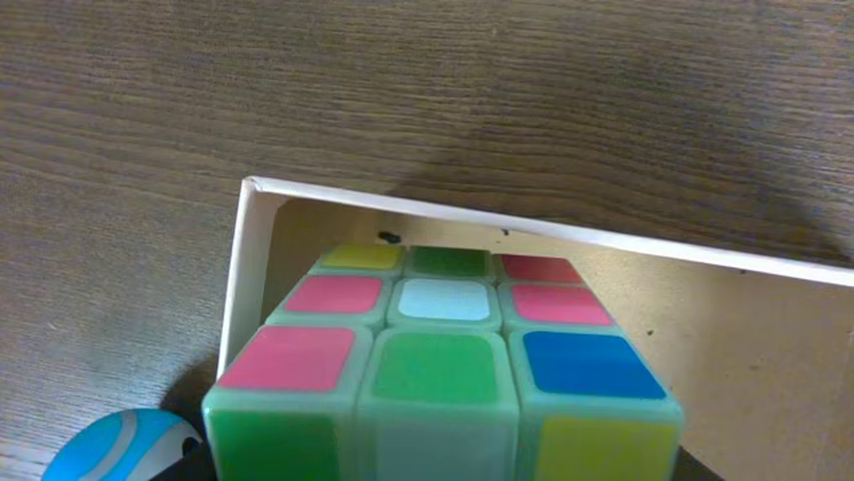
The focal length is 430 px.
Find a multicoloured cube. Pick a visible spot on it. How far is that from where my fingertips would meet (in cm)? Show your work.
Where the fingertips would meet: pixel (422, 398), depth ≈ 9.5 cm
Multicoloured cube: pixel (601, 429), depth ≈ 5.7 cm
Ahead = object depth − fingertip depth = 5.7 − 9.5 = -3.8 cm
Right of the fingertips ≈ 2.4 cm
Down from the fingertips ≈ -1.0 cm
Total distance = √(ahead² + right² + down²) = √((-3.8)² + 2.4² + (-1.0)²) = 4.6 cm
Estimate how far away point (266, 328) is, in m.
0.073
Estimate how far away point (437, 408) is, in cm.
5.7
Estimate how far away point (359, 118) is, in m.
0.186
